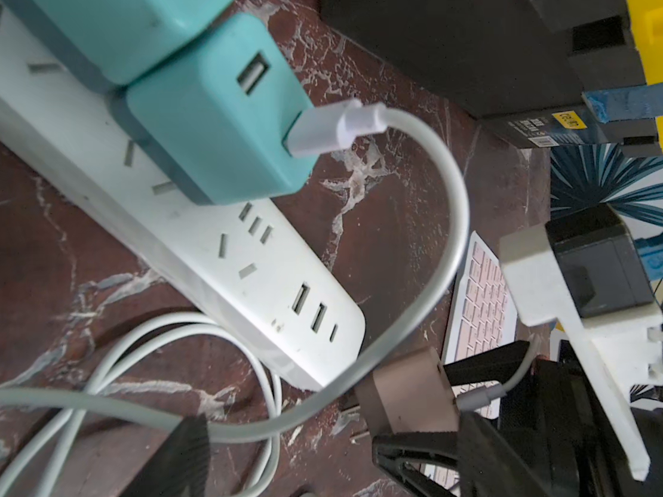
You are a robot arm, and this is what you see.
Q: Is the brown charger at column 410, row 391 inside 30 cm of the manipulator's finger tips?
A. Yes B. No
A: A
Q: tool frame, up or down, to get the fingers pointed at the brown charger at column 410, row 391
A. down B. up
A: A
